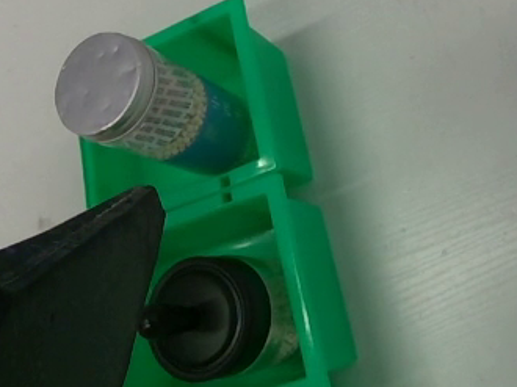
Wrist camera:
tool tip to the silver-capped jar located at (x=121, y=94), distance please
199 mm
